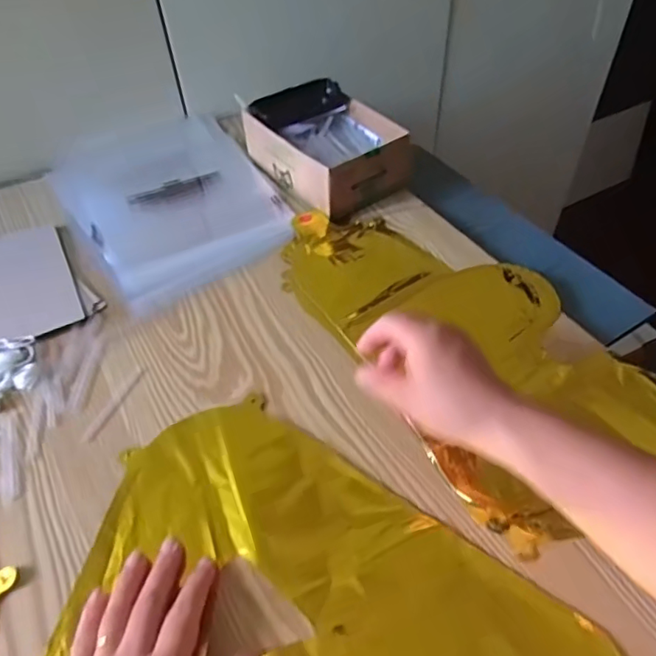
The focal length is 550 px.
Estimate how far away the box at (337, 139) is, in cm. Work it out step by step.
Opposite edges: (256, 100), (394, 192)
Real size ≈ 20.2 cm
Size in the image = √((394 − 256)² + (192 − 100)²) = 166 px
Distance = focal length × real size / size in the image = 550 × 20.2 / 166 = 66.9 cm
